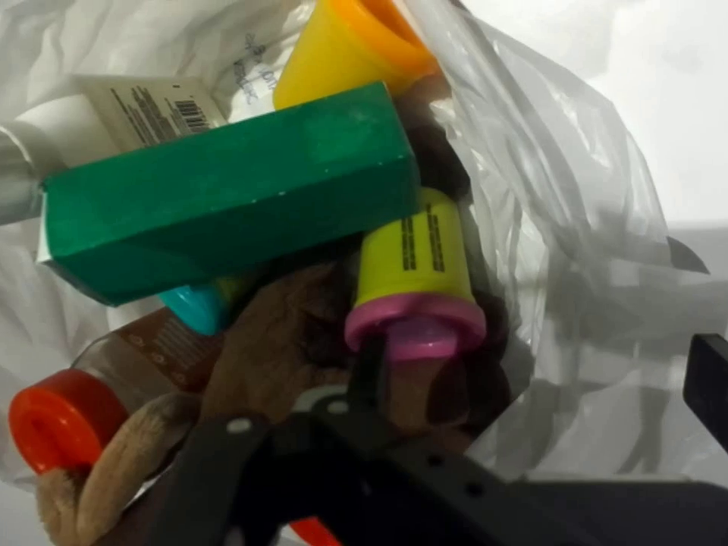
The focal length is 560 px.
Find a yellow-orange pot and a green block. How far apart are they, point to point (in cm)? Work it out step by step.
Yellow-orange pot: pixel (342, 53), depth: about 18.2 cm
Green block: pixel (236, 193), depth: about 16.9 cm
Offset across the image: about 5.6 cm
Depth offset = 18.2 - 16.9 = 1.3 cm
Distance = sqrt(offset across the image^2 + depth offset^2) = sqrt(5.6^2 + 1.3^2) = 5.7 cm
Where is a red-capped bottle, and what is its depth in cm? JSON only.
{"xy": [66, 421], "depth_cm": 19.2}
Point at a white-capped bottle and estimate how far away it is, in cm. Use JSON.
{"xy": [121, 113], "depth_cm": 20.2}
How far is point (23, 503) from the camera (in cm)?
43.3
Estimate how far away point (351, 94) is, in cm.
18.4
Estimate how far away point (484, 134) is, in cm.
19.5
